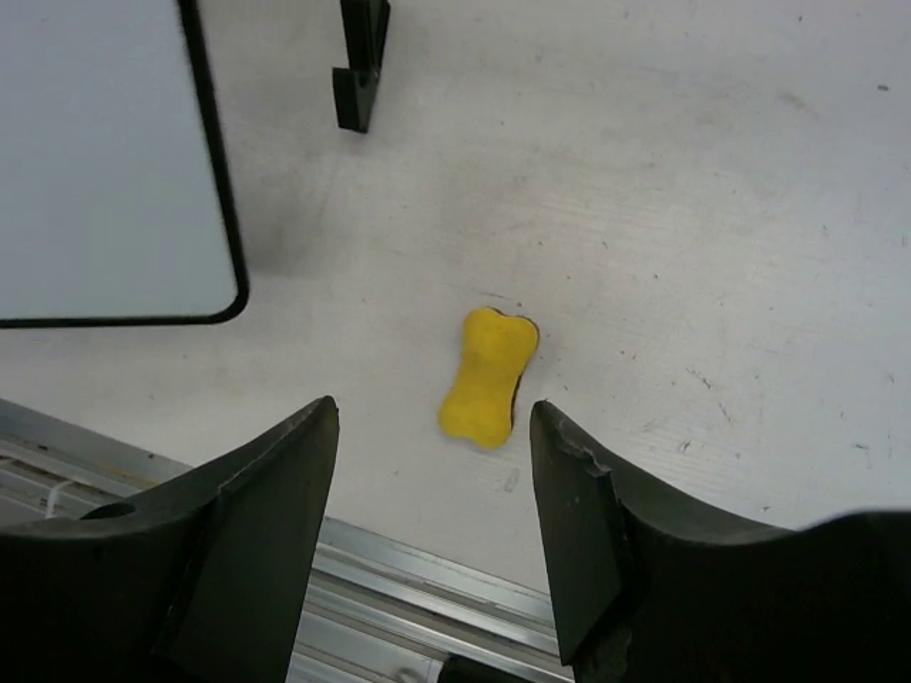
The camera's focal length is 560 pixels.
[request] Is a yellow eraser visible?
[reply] Yep
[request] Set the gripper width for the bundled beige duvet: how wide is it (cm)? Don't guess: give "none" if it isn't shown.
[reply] none
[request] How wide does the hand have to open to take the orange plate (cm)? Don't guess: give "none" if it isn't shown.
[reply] none
